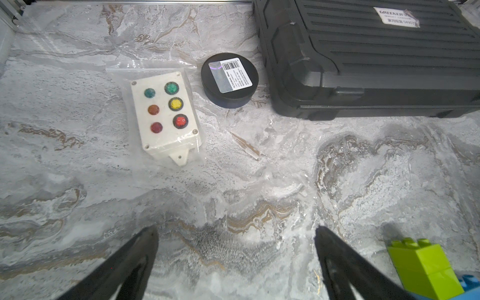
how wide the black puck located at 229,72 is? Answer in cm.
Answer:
I'd estimate 7.9 centimeters.
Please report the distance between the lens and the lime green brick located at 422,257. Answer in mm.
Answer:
The depth is 163 millimeters.
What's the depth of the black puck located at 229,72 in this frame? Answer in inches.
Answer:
Maybe 9.5 inches.
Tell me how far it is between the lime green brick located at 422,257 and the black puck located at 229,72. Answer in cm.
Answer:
I'd say 28.7 centimeters.
